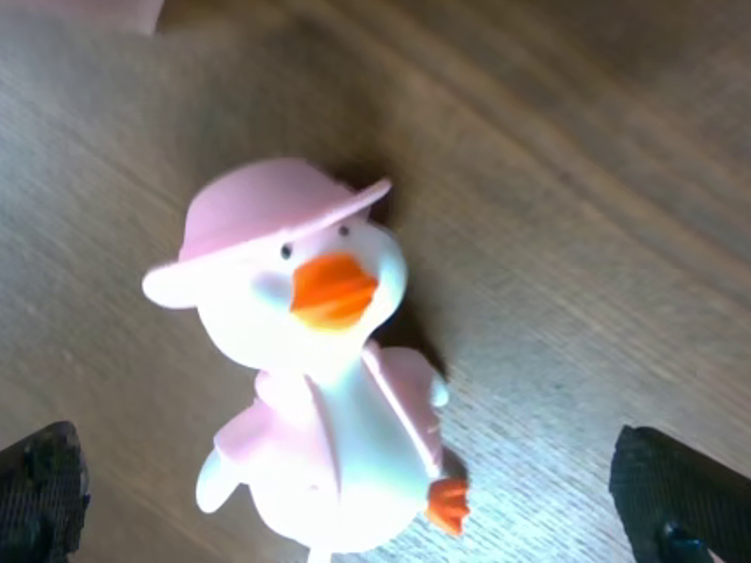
Please state the horizontal and vertical adjustment that aligns the gripper's axis with the bird. [centimetres] Leave out the unit. Use signs: + is right and up.
=> -1.5, 1.4
Advance the TCP 2 centimetres along its approach direction: would it remain short of the bird? Write 1 for yes and 0 for no.
=> 1
